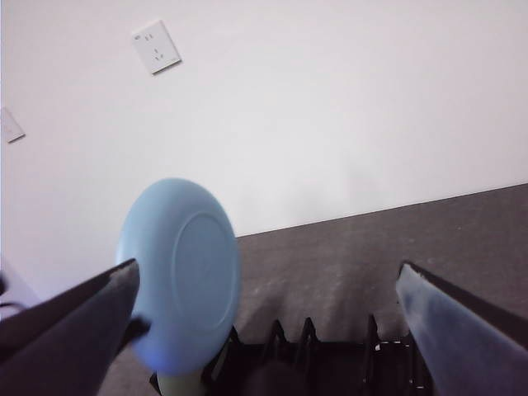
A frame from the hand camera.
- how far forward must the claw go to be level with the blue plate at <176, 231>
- Around 19.3 centimeters
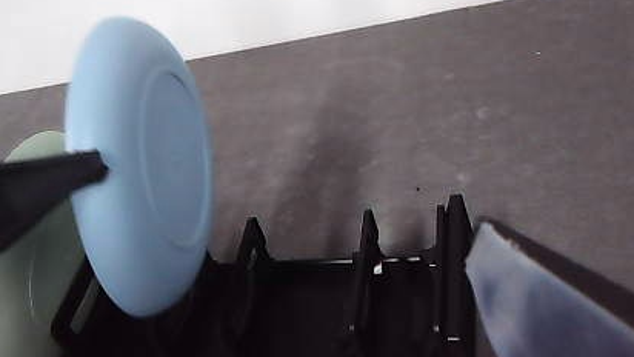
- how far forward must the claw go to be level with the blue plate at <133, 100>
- Around 27.4 centimeters
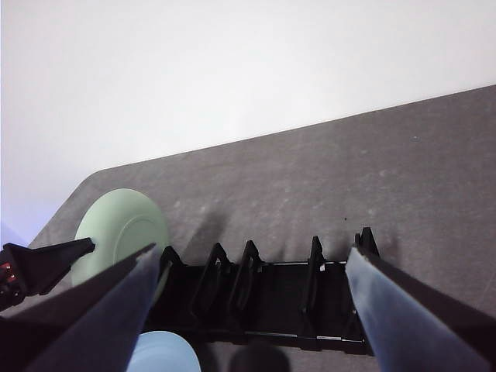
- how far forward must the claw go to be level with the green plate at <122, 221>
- Around 28.9 centimeters
